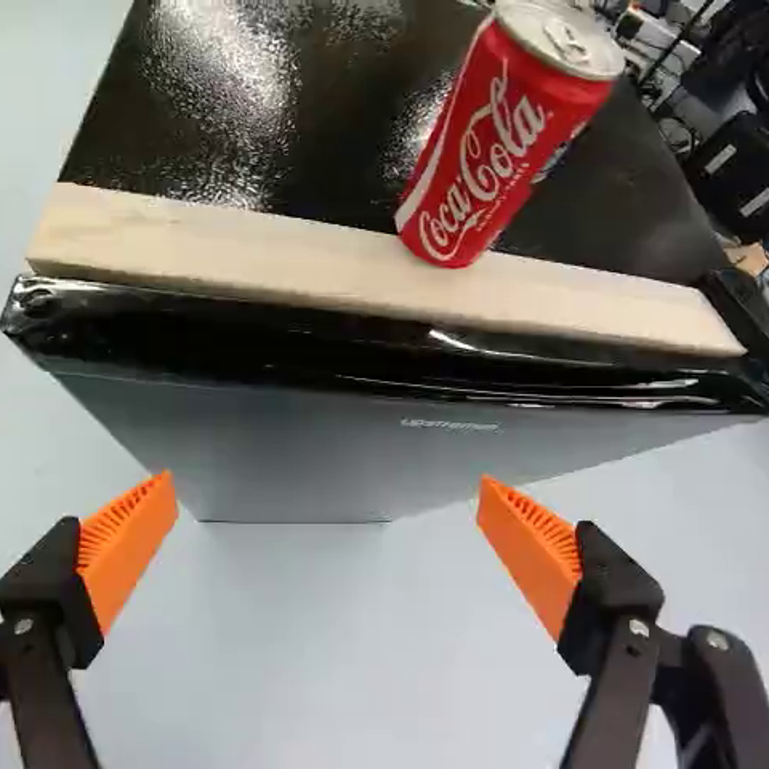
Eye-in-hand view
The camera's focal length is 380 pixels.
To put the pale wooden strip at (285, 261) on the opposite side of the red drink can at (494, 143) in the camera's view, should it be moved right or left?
right
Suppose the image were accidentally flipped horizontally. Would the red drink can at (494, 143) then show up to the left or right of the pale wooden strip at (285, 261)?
left
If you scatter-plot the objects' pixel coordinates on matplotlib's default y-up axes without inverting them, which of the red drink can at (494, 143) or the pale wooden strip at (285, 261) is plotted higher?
the pale wooden strip
